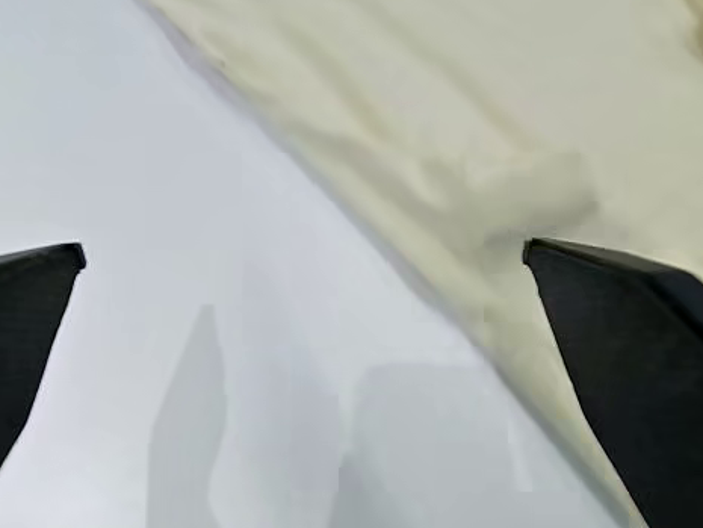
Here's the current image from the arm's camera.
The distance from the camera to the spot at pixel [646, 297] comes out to 0.066 meters.
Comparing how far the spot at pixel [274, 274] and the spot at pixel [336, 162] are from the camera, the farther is the spot at pixel [336, 162].
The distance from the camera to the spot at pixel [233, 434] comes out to 0.144 meters.
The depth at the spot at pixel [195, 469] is 0.138 meters.
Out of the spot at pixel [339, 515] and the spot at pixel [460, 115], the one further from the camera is the spot at pixel [460, 115].
